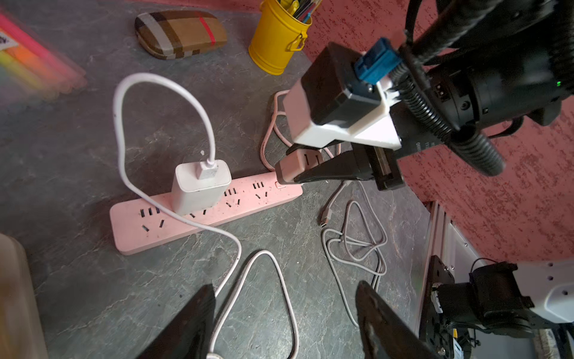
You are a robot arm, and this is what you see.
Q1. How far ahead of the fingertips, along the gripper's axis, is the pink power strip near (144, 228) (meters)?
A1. 0.087 m

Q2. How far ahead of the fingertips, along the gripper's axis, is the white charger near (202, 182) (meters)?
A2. 0.094 m

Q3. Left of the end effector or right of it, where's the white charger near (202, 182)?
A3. left

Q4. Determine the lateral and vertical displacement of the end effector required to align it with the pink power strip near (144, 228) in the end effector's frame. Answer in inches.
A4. left 5.2 in; down 1.5 in

